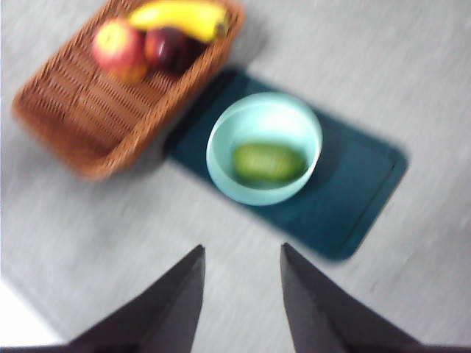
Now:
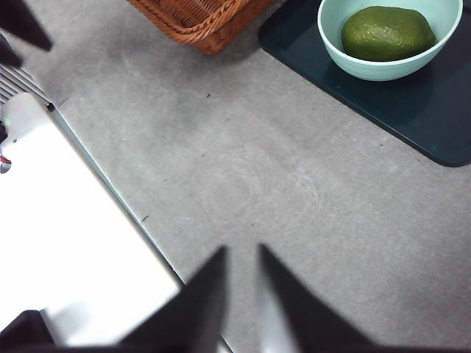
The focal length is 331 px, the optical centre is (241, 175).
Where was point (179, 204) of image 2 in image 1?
hidden
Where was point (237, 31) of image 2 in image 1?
[142, 148]
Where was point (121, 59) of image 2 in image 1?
[32, 179]
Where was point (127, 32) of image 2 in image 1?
[34, 148]
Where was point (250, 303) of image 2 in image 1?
out of view
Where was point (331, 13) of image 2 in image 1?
[220, 145]
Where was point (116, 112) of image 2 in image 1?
[33, 237]
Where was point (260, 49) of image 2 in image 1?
[167, 161]
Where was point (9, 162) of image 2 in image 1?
out of view
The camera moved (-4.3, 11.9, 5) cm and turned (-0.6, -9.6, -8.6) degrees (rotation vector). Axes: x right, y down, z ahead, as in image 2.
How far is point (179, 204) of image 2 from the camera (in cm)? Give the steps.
Same point in image 1: hidden, so can't triangulate
Estimated depth: about 34.8 cm
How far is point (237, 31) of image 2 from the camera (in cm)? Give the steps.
Same point in image 1: (142, 148)
Lens distortion: small
Without the rotation = (142, 148) rotated by (0.6, 9.6, 8.6) degrees = (205, 136)
Parallax in y = 136 - 31 = 105 px
Pixels from centre = 136 - 175 = -39 px
Depth = (focal length * move down - pixels from centre * move ahead) / parallax = (331 * 11.9 - (-39) * 5) / 105 = (3938.9 - (-195)) / 105 = 4133.9 / 105 = 39.4 cm
